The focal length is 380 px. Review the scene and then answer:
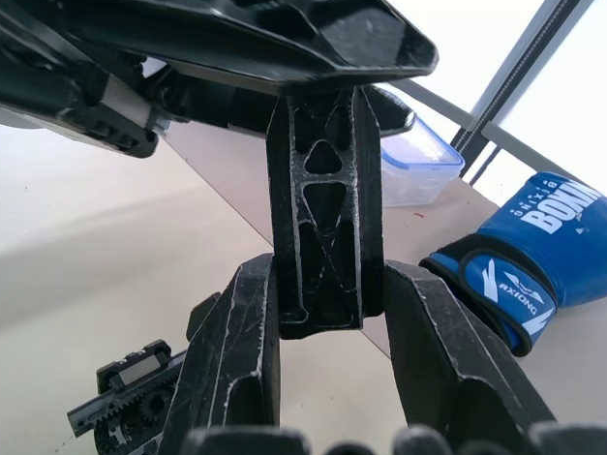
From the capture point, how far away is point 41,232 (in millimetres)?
290

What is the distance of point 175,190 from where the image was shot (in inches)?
14.75

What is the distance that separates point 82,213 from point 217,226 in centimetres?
11.3

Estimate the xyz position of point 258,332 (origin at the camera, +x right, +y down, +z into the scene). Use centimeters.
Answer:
(-0.8, 1.8, 6.5)

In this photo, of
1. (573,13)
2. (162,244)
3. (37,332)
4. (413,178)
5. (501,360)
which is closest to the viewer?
(501,360)

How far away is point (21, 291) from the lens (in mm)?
253

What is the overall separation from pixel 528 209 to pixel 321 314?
0.408 meters

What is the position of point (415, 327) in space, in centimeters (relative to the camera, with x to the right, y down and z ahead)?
(2.1, 1.9, 7.2)

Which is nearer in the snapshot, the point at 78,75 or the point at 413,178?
the point at 78,75

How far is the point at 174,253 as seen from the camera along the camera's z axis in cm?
31.8

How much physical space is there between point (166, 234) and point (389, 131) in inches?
10.21

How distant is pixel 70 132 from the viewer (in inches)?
3.71

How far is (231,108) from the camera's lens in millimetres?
128

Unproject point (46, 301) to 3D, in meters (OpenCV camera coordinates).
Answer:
(-0.175, 0.050, 0.254)

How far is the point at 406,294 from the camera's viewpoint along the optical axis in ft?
0.256

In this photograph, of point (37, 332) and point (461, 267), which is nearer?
point (37, 332)

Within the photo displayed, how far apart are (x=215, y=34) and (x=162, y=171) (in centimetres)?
34.6

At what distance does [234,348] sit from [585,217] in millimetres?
449

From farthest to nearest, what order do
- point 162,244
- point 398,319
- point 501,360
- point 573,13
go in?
point 573,13, point 162,244, point 398,319, point 501,360

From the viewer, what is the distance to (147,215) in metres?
0.339

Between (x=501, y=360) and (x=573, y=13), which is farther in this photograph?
(x=573, y=13)

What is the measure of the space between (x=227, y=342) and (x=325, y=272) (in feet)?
0.111

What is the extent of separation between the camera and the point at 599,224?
15.17 inches
